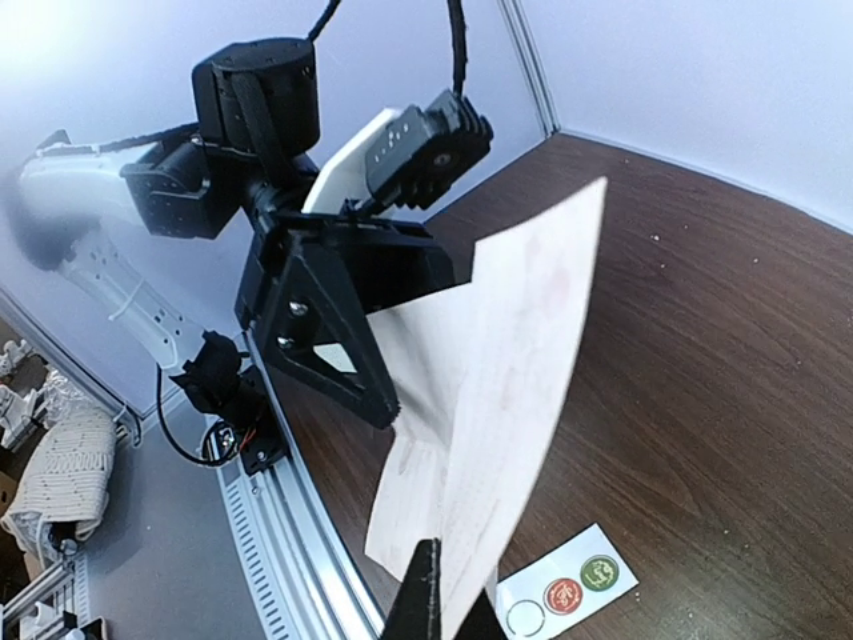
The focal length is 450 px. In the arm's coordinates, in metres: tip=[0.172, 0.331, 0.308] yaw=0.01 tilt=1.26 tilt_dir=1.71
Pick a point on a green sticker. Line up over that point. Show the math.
Green sticker: at (600, 572)
Spot straight below the gripper: below the picture
Gap right in the picture ~ 0.025 m
Gap up in the picture ~ 0.058 m
Picture right, in the arm's axes = (cos(yaw), sin(yaw)) = (cos(0.01), sin(0.01)) = (1.000, 0.010)
Picture up, in the arm's axes = (-sin(yaw), cos(yaw)) = (-0.010, 1.000)
Move = gap right * picture right + gap up * picture up = 0.025 * (1.000, 0.010) + 0.058 * (-0.010, 1.000) = (0.024, 0.058) m
New position = tip + move = (0.172, 0.331) + (0.024, 0.058) = (0.196, 0.389) m
Distance to move = sqrt(0.024**2 + 0.058**2) = 0.063 m
Lined up to begin with (within 0.02 m)? 0.063 >= 0.02, so no
